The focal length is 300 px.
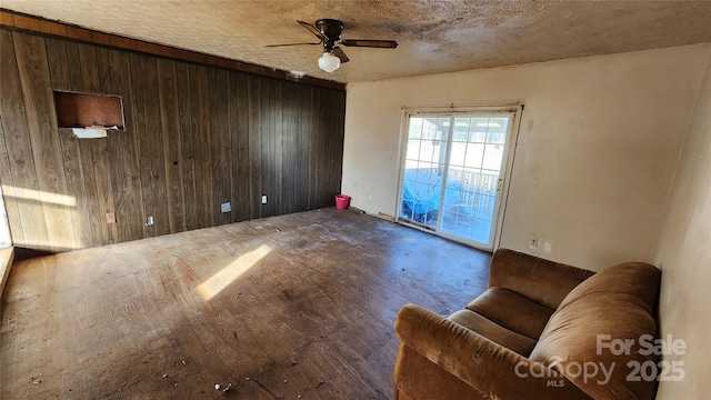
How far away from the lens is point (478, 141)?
395cm

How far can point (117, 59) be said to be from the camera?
3.30 meters

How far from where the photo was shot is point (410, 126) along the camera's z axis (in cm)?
475

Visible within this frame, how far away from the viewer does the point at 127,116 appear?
3.47m

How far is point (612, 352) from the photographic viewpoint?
954mm

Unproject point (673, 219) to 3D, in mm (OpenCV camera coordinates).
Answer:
(2206, 135, 2062)

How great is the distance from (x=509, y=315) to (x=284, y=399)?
1.40m

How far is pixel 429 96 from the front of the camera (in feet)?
14.4

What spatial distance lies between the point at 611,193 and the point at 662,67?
46.0 inches

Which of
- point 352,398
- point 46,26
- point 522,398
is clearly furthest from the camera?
point 46,26

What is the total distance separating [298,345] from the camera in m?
2.07

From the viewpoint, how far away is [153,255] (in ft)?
11.0

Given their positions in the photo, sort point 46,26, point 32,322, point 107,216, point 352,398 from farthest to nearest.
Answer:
1. point 107,216
2. point 46,26
3. point 32,322
4. point 352,398

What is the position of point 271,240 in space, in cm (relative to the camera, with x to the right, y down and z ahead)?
(-112, 54, 399)

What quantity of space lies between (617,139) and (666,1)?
4.46ft

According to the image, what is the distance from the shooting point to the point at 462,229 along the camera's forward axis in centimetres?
426

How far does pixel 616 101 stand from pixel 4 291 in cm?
574

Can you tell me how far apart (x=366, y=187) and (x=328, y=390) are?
13.4 ft

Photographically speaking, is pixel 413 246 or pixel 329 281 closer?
pixel 329 281

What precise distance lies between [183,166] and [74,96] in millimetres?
1261

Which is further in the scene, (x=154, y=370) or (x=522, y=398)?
(x=154, y=370)

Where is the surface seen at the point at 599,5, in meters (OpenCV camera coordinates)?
(1.60, -1.28, 1.96)
